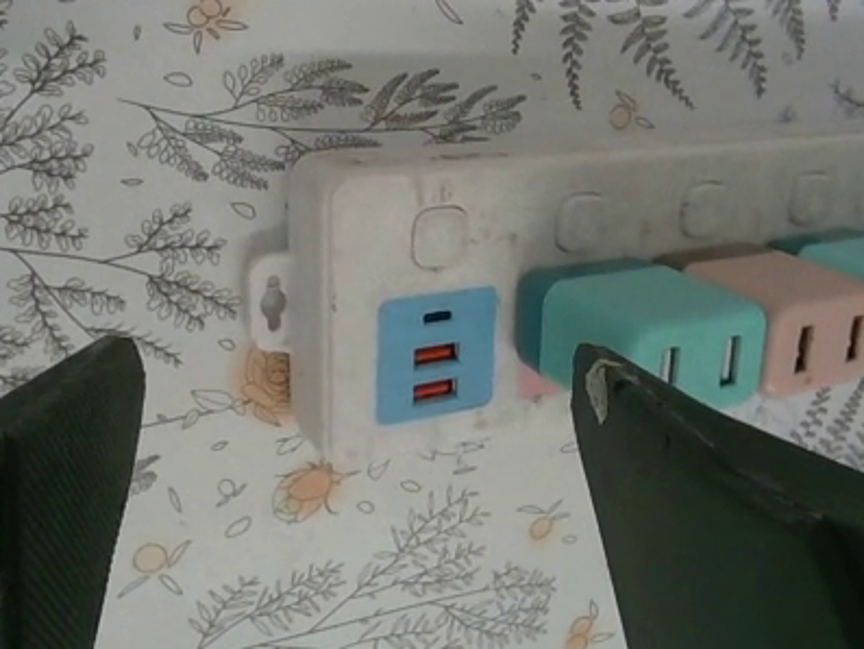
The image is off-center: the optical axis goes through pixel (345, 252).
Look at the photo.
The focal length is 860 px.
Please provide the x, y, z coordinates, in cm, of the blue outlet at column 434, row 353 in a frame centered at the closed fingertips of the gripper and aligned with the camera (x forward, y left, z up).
(7.2, -2.1, -0.8)
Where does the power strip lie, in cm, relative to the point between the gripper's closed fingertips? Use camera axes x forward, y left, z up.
(5.5, -0.8, 2.5)
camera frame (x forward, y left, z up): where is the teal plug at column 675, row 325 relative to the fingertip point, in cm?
(3.7, -7.1, 0.3)
